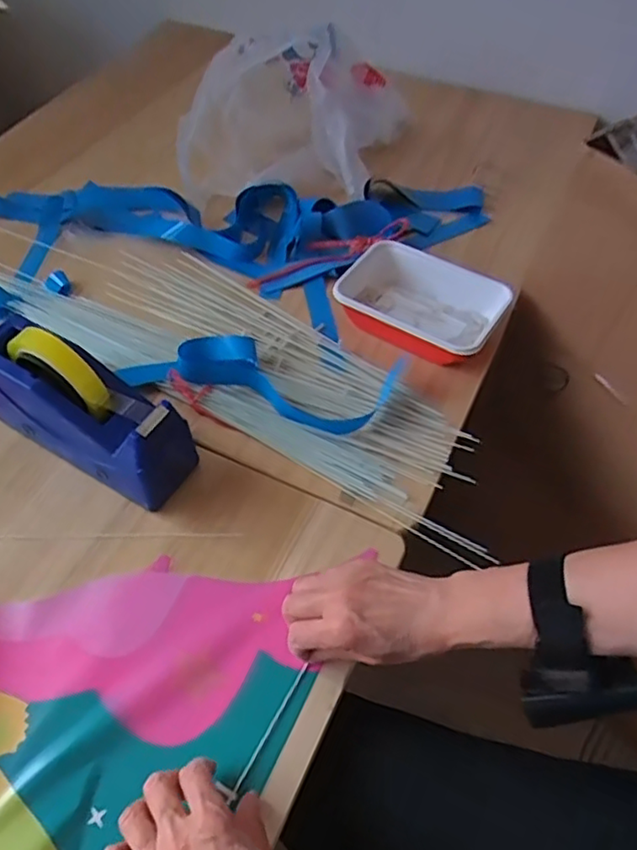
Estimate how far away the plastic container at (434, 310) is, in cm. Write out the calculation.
Opposite edges: (340, 276), (491, 334)
Real span ≈ 17.5 cm
Span in the image = √((491 − 340)² + (334 − 276)²) = 162 px
Focal length ≈ 630 px
Distance = focal length × real span ÷ span in the image = 630 × 17.5 ÷ 162 = 68.1 cm
